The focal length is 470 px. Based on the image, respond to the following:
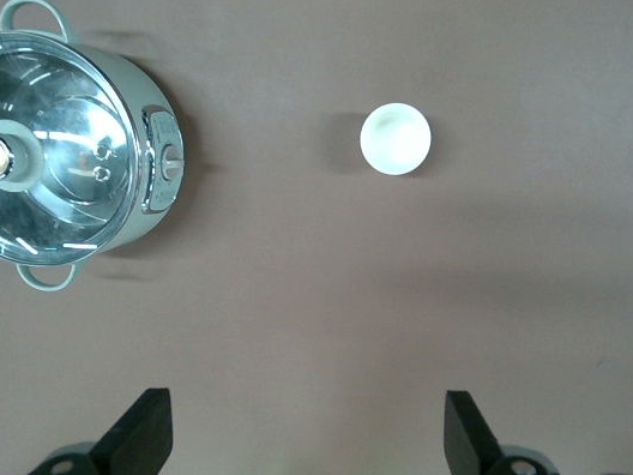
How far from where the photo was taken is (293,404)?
68.0cm

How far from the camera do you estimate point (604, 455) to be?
650 millimetres

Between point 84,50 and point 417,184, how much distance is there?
406mm

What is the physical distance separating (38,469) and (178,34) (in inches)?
22.79

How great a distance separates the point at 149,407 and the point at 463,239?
0.53m

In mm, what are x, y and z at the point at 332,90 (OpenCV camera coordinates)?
(21, -184, 583)

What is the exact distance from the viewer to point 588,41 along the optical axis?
541mm

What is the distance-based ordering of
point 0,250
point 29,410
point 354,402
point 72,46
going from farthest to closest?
point 29,410, point 354,402, point 0,250, point 72,46

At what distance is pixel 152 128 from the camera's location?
20.02 inches

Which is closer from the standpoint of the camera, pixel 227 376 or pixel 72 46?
pixel 72 46

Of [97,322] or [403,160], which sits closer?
[403,160]

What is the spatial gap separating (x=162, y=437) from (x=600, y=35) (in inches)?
24.81

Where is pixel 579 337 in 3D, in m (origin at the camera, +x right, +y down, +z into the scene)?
(0.361, 0.137, 0.618)

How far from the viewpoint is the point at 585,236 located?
1.933 feet

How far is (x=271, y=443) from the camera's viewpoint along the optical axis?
0.70 meters

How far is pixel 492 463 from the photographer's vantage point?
0.362ft

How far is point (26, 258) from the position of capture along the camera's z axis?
20.97 inches

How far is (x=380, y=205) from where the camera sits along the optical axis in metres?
0.61

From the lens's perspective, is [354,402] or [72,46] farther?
[354,402]

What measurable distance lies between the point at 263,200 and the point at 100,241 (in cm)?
20.4

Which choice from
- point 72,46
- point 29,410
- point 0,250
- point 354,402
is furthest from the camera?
point 29,410

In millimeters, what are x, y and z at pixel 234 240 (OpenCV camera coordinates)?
(-111, 4, 636)

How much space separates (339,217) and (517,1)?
337 millimetres
